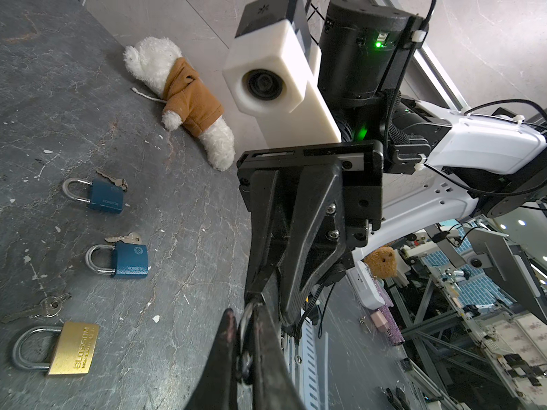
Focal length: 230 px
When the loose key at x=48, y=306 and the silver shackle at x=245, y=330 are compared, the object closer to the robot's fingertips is the silver shackle.
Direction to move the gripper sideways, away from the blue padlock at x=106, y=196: right.
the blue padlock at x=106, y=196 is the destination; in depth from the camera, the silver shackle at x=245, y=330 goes farther
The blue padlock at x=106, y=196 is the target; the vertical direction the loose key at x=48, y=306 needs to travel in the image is up.
